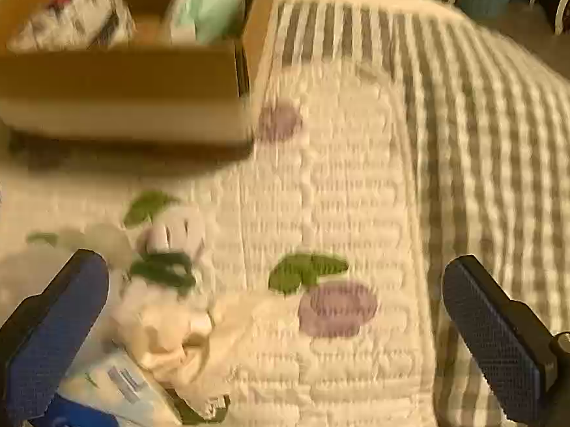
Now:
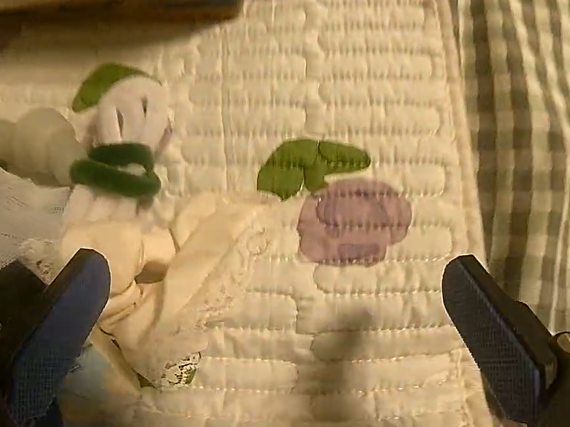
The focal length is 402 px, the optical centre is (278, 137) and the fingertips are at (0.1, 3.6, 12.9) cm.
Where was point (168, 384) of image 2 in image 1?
[205, 418]
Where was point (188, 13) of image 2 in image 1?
[212, 155]
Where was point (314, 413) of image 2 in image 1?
out of view
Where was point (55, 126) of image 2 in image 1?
[115, 237]
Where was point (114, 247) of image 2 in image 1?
[173, 323]
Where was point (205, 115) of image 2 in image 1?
[229, 234]
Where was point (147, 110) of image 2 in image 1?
[188, 230]
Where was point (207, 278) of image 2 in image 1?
[234, 343]
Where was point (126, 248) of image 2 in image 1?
[181, 325]
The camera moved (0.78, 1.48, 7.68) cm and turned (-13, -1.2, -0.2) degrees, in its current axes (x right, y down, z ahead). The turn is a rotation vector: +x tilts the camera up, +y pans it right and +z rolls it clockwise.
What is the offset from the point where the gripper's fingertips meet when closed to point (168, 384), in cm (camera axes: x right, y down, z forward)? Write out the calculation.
Same point in image 1: (205, 418)
Lens distortion: too large to triangulate
Depth by eye ≈ 13.3 cm
Right of the camera ≈ -4.3 cm
Down from the camera ≈ 9.8 cm
Offset = (right, down, depth) - fingertips = (-4.3, 9.8, 13.3) - (0.1, 3.6, 12.9) = (-4.4, 6.2, 0.4) cm
Between the fingers? no
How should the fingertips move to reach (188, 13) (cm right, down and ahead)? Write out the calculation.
Same point in image 1: (212, 155)
Lens distortion: too large to triangulate
Depth by eye ≈ 21.3 cm
Right of the camera ≈ -5.0 cm
Down from the camera ≈ -6.9 cm
Offset = (right, down, depth) - fingertips = (-5.0, -6.9, 21.3) - (0.1, 3.6, 12.9) = (-5.1, -10.5, 8.4) cm
Between the fingers? no
